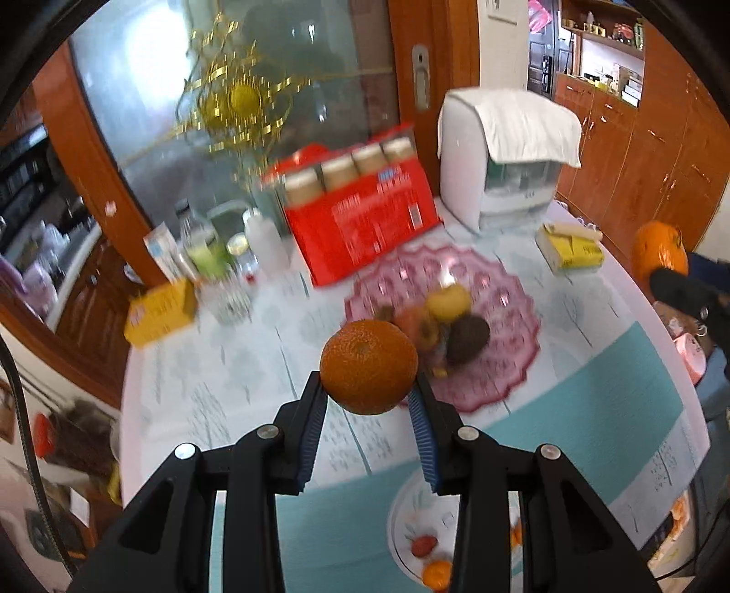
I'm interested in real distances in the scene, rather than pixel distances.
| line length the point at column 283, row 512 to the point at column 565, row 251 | 25.3 inches |
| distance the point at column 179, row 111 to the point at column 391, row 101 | 16.9 inches |
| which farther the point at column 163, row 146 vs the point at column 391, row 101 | the point at column 391, row 101 |
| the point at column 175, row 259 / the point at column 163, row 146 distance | 9.6 inches |
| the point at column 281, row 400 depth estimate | 15.4 inches |
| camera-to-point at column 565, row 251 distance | 17.0 inches |
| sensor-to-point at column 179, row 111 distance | 13.5 inches |
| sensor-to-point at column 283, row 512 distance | 11.5 inches |
